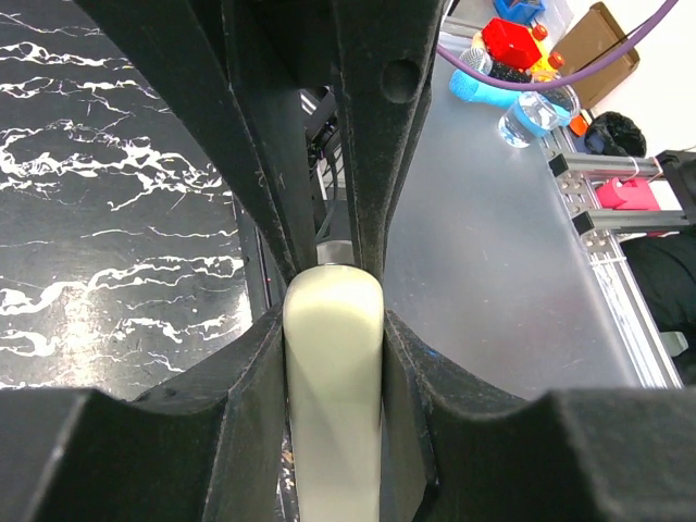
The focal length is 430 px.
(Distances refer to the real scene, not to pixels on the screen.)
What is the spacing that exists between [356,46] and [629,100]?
2.49 meters

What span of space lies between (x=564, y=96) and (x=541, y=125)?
74 mm

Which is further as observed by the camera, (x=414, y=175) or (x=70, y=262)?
(x=414, y=175)

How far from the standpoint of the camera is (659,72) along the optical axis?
6.180ft

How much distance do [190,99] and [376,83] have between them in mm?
39

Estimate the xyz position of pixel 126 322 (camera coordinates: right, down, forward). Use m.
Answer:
(-0.195, 0.053, 0.387)

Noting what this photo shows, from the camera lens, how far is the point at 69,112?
1.456ft

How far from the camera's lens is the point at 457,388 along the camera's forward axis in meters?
0.08

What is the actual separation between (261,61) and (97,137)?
1.392ft

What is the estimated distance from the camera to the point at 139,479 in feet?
0.14

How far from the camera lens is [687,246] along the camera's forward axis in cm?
74.5

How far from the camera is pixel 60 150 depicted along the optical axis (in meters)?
0.43

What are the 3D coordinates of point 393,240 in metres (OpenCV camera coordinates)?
(0.066, -0.029, 0.531)

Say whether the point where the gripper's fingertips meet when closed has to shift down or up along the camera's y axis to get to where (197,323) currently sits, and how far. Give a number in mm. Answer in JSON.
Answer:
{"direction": "down", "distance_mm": 39}

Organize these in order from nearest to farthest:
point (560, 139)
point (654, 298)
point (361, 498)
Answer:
point (361, 498)
point (654, 298)
point (560, 139)

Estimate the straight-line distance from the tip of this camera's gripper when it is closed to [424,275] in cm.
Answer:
39.3

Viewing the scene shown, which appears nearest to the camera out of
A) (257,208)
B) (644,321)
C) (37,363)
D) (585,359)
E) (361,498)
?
(257,208)

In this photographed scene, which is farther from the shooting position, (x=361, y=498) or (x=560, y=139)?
(x=560, y=139)

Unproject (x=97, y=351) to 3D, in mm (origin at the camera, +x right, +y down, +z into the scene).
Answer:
(-213, 76, 370)

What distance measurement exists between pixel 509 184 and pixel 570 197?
0.12 m

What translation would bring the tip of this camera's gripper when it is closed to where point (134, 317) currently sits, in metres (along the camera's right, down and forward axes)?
(-0.188, 0.030, 0.242)

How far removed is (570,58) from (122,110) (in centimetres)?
245.4

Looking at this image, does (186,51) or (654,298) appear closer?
(186,51)

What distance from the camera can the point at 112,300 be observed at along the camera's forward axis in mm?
390

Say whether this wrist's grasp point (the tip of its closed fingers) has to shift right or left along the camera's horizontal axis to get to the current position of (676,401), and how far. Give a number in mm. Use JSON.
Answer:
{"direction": "right", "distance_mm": 29}

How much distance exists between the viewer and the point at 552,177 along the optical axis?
69.5cm

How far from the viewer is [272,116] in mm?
109
